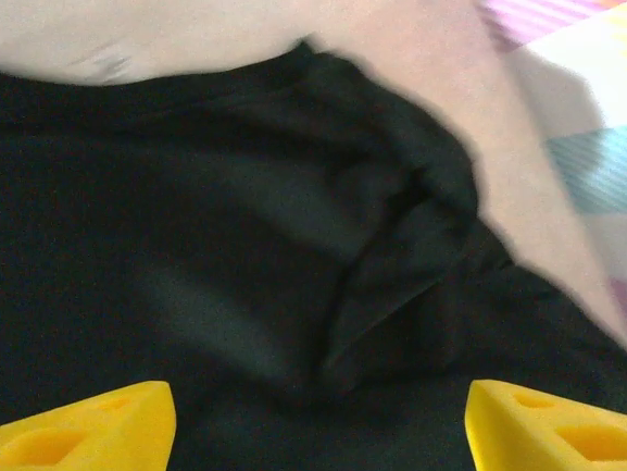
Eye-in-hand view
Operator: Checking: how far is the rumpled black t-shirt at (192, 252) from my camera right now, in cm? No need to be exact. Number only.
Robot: 24
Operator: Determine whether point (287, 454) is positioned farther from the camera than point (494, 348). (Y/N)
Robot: N
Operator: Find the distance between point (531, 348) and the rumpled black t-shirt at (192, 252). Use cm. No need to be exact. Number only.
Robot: 28
